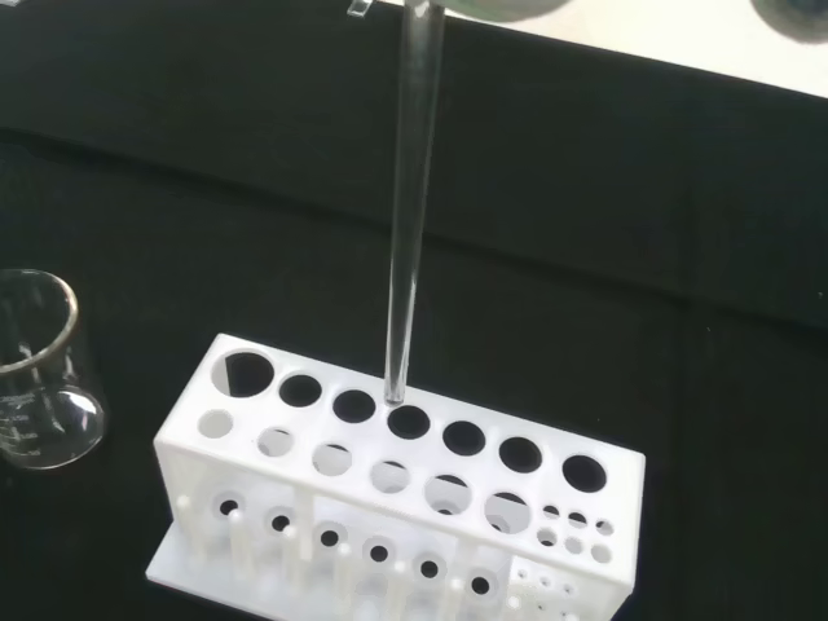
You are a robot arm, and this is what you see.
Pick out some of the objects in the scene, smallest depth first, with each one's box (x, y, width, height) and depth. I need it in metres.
1. white test tube rack: [147, 335, 497, 286]; 0.372 m
2. clear glass beaker: [0, 269, 106, 201]; 0.421 m

